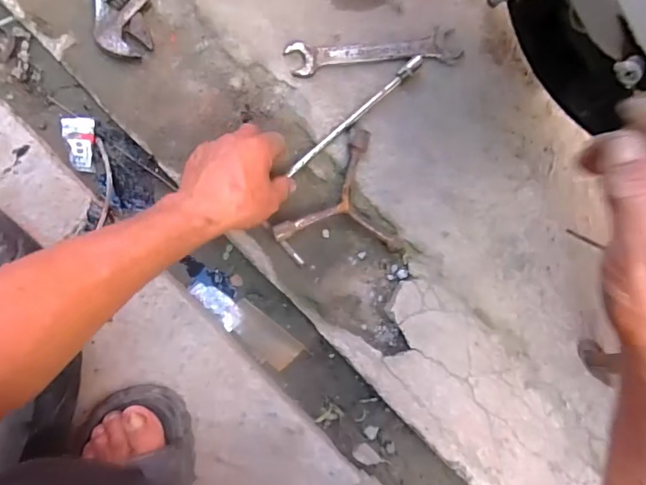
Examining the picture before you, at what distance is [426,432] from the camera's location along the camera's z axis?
522mm

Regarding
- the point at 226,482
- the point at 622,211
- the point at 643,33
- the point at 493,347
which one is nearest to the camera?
the point at 622,211

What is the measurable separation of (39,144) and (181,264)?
198 mm

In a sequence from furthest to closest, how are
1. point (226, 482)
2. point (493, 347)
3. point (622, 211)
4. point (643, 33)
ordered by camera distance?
point (493, 347)
point (226, 482)
point (643, 33)
point (622, 211)

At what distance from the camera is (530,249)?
56.5 cm

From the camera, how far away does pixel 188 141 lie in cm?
51.9

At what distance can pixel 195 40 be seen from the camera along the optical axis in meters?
0.52

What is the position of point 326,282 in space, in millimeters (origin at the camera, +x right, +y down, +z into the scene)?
(4, 47, 526)

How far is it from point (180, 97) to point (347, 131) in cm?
19.7

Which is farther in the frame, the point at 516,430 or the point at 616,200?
the point at 516,430

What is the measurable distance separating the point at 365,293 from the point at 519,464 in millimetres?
282

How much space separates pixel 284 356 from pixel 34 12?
0.48m

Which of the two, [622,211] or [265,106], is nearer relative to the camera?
[622,211]

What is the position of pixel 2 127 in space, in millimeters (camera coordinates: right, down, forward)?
(-346, -124, 480)

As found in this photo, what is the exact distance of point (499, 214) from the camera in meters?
0.56

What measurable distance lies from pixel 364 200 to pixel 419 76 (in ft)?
0.54

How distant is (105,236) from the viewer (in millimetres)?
322

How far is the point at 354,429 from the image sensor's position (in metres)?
0.55

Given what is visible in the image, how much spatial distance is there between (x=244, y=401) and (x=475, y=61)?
19.45 inches

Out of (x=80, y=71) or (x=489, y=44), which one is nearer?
(x=80, y=71)

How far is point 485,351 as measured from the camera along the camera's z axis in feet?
1.77

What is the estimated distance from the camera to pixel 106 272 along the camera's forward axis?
0.30 m

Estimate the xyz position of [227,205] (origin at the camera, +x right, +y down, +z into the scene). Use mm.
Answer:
(-81, -31, 379)
